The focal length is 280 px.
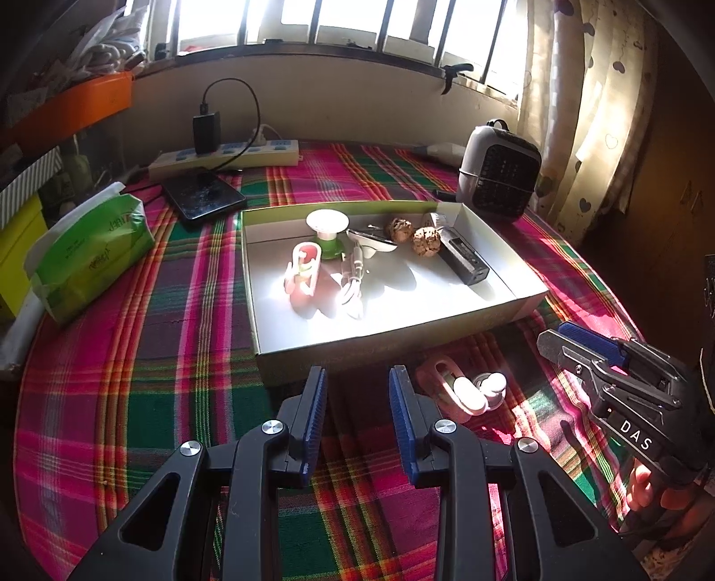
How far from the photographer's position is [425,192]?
0.384 meters

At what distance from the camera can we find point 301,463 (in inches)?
2.68

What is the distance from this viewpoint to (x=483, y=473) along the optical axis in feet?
0.186

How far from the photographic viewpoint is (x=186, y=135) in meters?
0.393

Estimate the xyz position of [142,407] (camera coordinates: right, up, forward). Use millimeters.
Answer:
(-134, -65, 125)

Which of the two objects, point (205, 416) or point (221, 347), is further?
point (221, 347)

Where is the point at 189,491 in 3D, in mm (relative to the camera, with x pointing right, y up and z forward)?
(-42, -47, 48)

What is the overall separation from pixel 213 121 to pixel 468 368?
46.0 cm

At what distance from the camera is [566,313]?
0.813 ft

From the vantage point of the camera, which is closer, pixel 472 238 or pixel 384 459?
pixel 384 459

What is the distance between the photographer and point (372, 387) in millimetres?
165

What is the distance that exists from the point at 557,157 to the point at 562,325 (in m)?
0.461

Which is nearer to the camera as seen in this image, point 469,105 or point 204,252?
point 204,252

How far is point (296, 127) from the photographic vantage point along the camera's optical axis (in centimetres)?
47.1

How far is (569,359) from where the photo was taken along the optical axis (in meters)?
0.127

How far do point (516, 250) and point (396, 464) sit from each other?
309mm

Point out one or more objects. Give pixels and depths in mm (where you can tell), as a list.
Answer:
- white cable (353, 286)
- green tissue pack (90, 255)
- dark phone (203, 199): 271 mm
- pink clip (304, 273): 201 mm

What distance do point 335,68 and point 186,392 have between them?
58.2 centimetres
